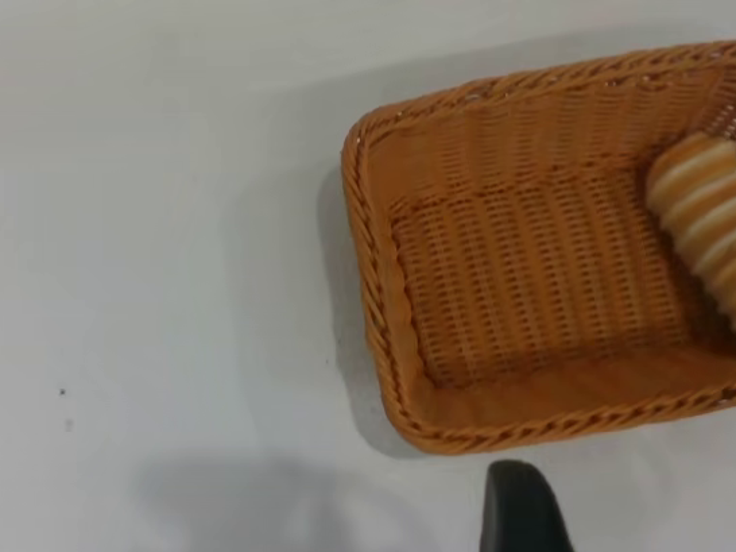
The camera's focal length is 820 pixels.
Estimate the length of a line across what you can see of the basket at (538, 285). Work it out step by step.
Real span: about 20.9 cm
Edge pixels: (547, 70), (605, 430)
Span in the image = sqrt((605 - 547)^2 + (430 - 70)^2) = 365 px
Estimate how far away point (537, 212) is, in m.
0.545
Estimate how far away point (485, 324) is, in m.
0.531
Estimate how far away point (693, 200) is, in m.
0.506
